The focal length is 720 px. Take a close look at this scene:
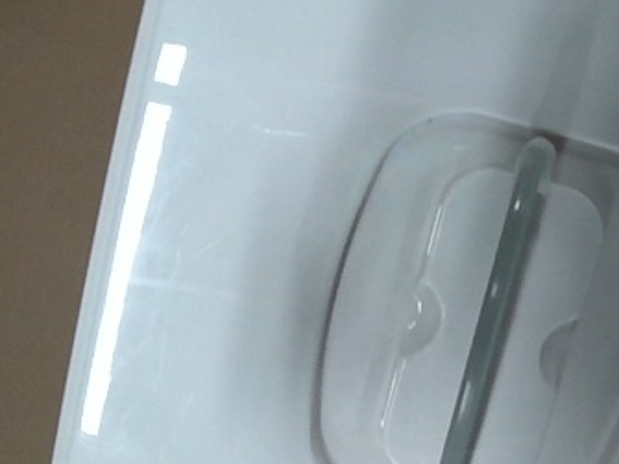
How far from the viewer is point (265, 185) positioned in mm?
202

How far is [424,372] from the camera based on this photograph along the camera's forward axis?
20.6 cm

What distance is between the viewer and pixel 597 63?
7.26 inches

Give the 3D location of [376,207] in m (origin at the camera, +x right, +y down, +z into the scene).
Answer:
(0.019, -0.007, 0.199)

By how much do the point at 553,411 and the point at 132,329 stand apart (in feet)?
0.408

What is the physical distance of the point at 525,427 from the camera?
206 millimetres

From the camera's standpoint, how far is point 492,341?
0.202 m

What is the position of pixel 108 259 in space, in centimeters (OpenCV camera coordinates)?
(-5.5, 0.8, 21.2)

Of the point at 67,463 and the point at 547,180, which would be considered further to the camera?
the point at 67,463

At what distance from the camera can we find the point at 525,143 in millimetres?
191

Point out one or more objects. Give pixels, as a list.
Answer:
- clear recessed handle (486, 342)

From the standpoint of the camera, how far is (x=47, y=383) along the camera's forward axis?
22.3cm

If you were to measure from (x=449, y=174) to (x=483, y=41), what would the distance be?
0.122 ft

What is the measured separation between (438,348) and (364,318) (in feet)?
0.075

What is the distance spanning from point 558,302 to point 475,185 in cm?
4.2

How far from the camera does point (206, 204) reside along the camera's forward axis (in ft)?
0.672
